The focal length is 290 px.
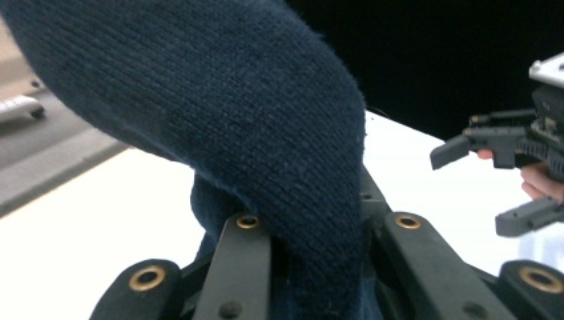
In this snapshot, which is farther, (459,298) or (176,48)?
(176,48)

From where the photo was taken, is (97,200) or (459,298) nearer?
(459,298)

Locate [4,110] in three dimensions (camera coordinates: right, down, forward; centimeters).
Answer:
(-134.6, -24.2, 138.9)

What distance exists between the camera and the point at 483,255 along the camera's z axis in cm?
32.0

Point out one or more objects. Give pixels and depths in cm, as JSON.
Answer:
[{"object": "knit", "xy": [266, 134], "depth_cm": 7.2}]

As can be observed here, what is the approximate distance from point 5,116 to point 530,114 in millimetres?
1950

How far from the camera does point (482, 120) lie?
29.8 centimetres

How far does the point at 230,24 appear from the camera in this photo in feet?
0.24

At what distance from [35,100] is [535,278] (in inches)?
78.38

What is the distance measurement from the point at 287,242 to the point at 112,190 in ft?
1.33

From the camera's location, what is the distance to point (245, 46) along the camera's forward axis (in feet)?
0.24

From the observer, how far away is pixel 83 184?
41.2 centimetres

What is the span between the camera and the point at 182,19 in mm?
71

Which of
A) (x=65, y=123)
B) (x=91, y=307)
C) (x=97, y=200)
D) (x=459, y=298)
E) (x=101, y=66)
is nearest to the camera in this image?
(x=459, y=298)

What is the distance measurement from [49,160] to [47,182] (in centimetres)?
14.1

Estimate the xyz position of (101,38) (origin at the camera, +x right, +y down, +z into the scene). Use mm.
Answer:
(-44, -29, 69)

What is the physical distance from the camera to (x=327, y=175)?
0.07m

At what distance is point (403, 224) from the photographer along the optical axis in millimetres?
74
